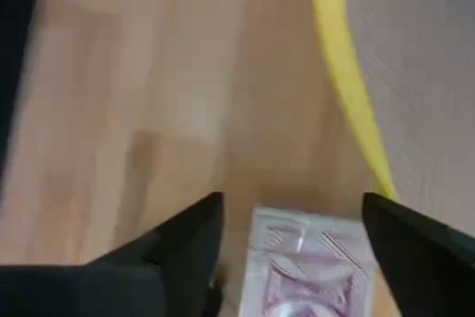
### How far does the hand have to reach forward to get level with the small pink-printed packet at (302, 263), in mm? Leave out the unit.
24

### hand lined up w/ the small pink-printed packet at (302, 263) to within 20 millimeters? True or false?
false

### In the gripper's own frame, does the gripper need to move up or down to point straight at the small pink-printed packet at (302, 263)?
down

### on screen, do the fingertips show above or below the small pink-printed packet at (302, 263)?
above

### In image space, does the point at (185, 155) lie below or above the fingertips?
above

